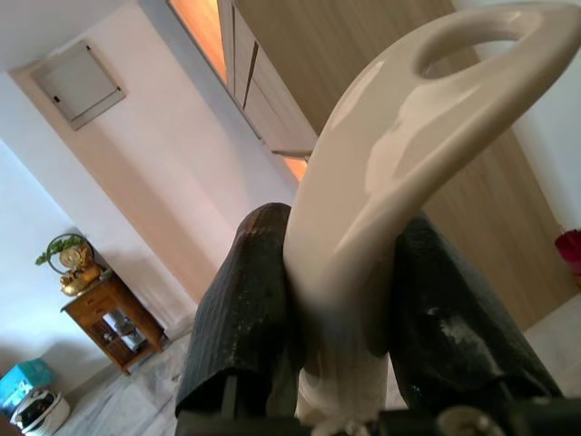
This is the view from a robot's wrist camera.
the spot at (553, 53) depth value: 63 millimeters
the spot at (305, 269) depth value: 62 millimeters
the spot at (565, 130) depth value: 839 millimeters
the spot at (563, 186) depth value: 934 millimeters
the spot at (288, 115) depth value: 1122 millimeters
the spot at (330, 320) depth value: 63 millimeters
